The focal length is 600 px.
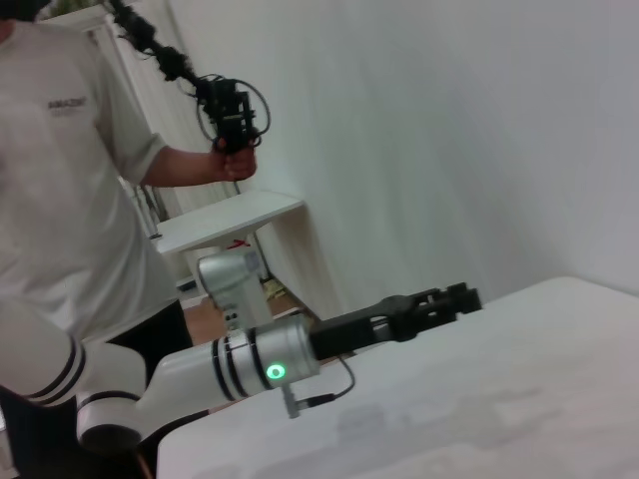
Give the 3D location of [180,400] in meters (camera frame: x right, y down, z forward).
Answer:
(-0.121, 0.132, 0.501)

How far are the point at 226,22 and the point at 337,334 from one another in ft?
6.099

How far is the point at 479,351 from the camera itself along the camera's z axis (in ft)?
2.327

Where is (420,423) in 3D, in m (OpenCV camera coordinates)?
(0.093, 0.181, 0.602)

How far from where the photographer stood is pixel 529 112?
2.581 ft

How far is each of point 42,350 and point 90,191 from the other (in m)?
0.583

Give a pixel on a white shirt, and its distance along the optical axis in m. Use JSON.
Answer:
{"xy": [69, 170], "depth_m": 1.000}

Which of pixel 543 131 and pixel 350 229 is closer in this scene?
pixel 543 131

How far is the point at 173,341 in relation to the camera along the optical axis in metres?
1.186

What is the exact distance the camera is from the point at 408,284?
1406mm

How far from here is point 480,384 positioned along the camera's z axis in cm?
63.9

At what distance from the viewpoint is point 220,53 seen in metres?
2.376

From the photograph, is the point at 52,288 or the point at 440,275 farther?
the point at 440,275

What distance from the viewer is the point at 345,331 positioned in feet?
1.622

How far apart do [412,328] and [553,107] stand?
40.5 centimetres

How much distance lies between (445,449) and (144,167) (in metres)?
0.808

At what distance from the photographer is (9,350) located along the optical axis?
1.604 ft

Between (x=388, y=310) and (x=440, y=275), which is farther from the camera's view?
(x=440, y=275)
